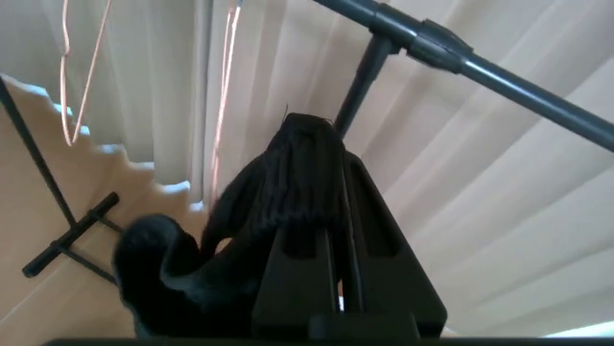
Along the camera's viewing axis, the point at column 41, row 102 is 61.1in out.
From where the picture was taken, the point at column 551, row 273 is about 36.3in away.
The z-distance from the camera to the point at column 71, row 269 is 44.9in.
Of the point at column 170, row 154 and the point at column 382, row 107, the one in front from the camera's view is the point at column 382, row 107.
